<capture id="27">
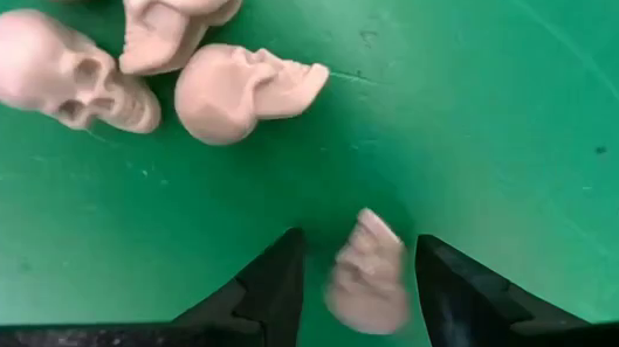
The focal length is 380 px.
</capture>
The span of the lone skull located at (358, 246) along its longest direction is 36 mm.
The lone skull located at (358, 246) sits 106 mm from the camera.
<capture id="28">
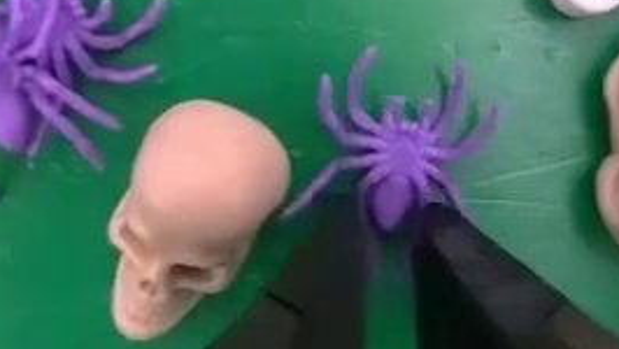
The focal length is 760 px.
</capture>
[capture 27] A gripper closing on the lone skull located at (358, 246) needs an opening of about 20 mm.
